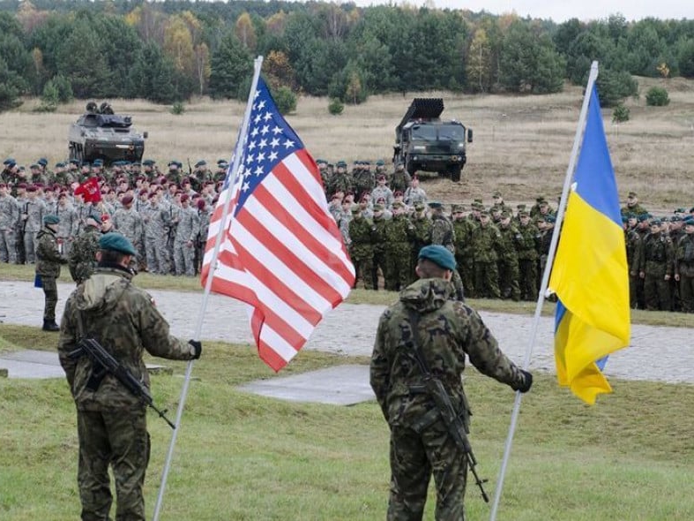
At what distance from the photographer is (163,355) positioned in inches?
315

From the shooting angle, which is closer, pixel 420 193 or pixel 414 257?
pixel 414 257

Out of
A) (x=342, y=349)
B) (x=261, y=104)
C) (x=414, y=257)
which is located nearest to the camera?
(x=261, y=104)

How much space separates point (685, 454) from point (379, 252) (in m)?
13.8

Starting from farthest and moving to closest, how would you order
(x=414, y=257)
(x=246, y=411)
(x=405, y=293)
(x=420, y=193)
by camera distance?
(x=420, y=193) > (x=414, y=257) > (x=246, y=411) > (x=405, y=293)

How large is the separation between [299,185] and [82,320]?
7.05ft

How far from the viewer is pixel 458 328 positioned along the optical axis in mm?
7475

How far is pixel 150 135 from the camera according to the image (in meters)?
65.2

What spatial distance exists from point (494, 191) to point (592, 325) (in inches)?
1434

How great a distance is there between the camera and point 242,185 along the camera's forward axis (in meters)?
9.35

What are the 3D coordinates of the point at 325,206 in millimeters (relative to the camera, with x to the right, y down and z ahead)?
(-148, -378, 9477)

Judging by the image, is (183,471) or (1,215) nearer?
(183,471)

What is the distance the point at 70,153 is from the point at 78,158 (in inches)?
109

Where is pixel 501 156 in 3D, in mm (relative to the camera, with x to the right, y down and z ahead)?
(6015, -4039, 52920)

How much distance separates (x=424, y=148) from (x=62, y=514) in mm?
36228

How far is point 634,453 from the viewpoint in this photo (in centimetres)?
1284

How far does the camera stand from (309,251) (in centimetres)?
930

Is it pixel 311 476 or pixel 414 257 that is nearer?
pixel 311 476

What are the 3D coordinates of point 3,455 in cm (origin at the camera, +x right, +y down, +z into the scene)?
(-263, 149, 1041)

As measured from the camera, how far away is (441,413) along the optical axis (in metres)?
7.42

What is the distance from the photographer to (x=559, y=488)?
9.95 meters

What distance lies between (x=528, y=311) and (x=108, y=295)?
50.0 ft

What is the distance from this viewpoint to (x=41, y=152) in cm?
5751
